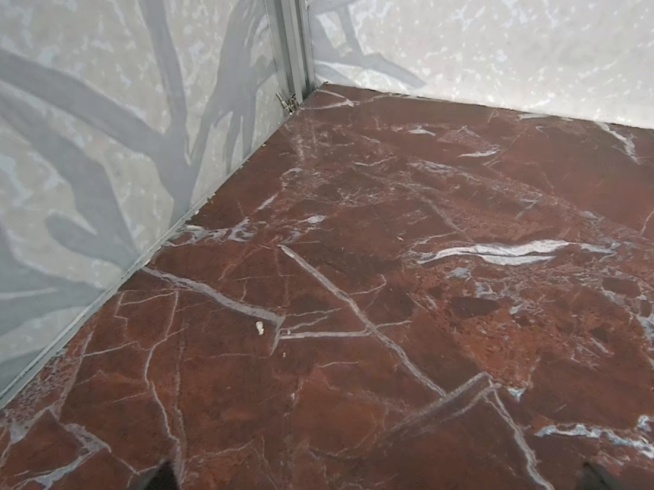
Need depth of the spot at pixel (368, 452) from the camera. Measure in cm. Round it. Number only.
18
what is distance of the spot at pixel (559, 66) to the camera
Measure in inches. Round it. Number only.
15
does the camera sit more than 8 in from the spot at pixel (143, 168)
yes
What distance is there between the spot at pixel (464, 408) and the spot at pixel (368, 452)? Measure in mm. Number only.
49
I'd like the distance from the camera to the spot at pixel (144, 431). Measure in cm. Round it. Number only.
20
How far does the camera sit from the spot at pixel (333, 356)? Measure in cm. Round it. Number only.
21
